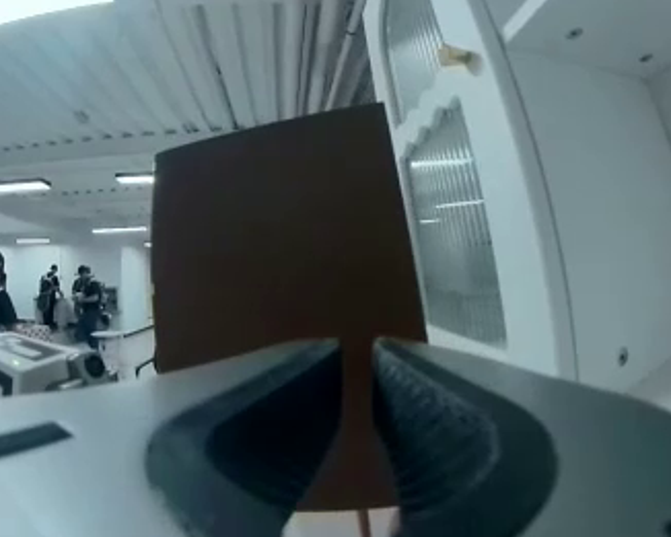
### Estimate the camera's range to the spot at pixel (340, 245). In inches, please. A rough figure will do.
7 in, roughly.

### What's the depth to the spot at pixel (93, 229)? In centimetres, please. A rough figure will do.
I'd say 400 cm.

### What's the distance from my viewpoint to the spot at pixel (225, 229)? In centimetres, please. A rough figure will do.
The spot at pixel (225, 229) sits about 18 cm away.

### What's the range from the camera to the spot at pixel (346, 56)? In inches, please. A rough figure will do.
Its depth is about 55 in.

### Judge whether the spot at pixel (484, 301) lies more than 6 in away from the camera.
Yep

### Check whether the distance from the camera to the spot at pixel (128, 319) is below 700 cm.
Yep

